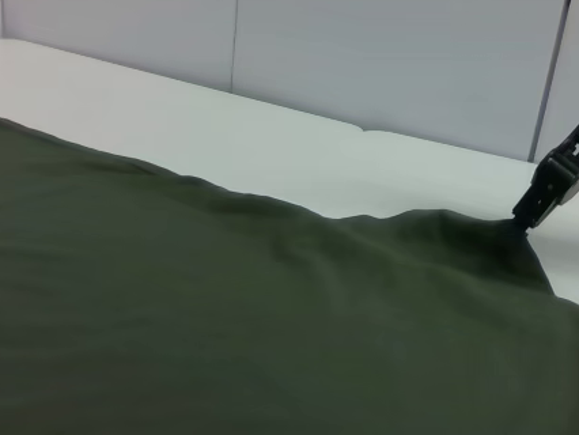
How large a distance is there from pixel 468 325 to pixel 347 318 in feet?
0.237

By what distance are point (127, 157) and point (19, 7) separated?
0.493m

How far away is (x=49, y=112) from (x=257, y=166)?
23.6cm

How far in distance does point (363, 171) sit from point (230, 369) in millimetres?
375

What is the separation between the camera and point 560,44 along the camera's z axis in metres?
0.800

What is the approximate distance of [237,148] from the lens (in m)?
0.788

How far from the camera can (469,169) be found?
806mm

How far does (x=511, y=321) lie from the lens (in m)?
0.501

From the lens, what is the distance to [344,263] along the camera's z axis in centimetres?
55.7

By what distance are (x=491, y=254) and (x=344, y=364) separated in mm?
202

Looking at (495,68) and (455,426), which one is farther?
(495,68)

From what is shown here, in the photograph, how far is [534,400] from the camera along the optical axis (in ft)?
1.390

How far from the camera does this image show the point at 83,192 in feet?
2.073

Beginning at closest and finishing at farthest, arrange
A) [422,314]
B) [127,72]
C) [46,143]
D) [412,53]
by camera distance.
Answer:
1. [422,314]
2. [46,143]
3. [412,53]
4. [127,72]

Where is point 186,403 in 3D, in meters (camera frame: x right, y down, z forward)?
(-0.049, 0.088, 0.389)

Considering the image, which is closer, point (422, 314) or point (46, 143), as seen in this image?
point (422, 314)

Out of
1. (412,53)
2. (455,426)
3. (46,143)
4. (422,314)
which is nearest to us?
(455,426)

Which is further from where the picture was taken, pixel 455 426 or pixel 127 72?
pixel 127 72

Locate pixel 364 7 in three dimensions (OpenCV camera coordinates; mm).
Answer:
(79, -220, 881)

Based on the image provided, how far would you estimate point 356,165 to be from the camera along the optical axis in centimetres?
78.2

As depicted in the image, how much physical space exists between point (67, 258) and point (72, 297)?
5.4 centimetres

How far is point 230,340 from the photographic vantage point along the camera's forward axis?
44.7cm

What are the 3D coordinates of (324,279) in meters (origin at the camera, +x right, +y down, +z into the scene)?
(0.022, 0.040, 0.530)
